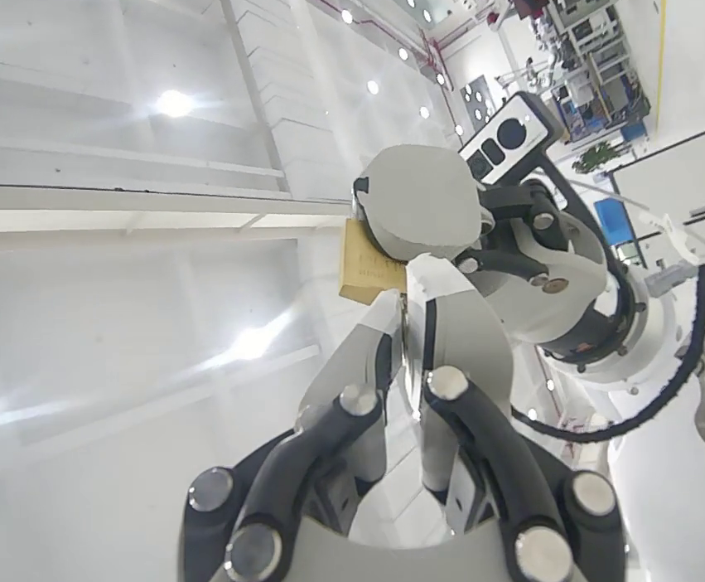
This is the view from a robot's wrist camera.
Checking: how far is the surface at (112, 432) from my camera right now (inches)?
Approximately 91.9 in.
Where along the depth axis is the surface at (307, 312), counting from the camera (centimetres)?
The depth is 357.0 cm.
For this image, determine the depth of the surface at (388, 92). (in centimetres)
Depth: 557.0 cm.
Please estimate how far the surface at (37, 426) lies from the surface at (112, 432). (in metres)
Just about 0.366 m.
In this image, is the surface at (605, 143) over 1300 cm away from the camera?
No
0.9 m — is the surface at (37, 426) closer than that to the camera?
No
